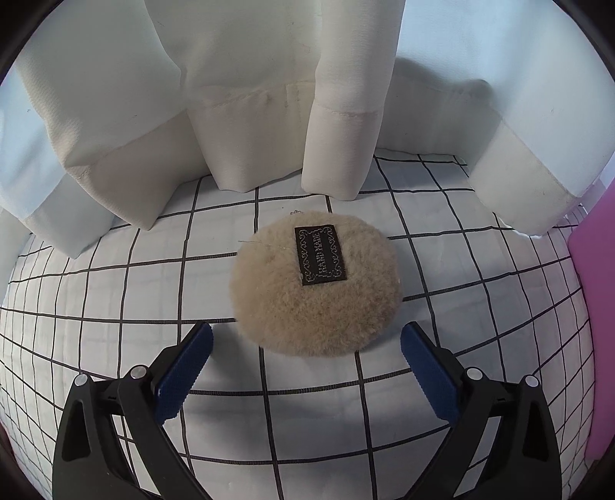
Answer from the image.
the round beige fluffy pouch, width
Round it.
3 in
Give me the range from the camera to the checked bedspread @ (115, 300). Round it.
Estimated at 5 in.
